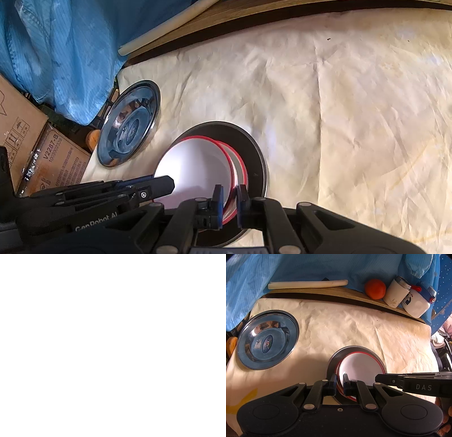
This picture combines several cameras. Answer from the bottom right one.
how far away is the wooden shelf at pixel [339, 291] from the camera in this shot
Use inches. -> 10.9 inches
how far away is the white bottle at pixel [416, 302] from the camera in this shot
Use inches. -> 10.9 inches
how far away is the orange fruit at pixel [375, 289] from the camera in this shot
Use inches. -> 10.5 inches
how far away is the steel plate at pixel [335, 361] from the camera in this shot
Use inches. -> 6.9 inches
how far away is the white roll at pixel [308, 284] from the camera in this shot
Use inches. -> 9.3 inches
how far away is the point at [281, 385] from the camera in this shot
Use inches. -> 7.0 inches
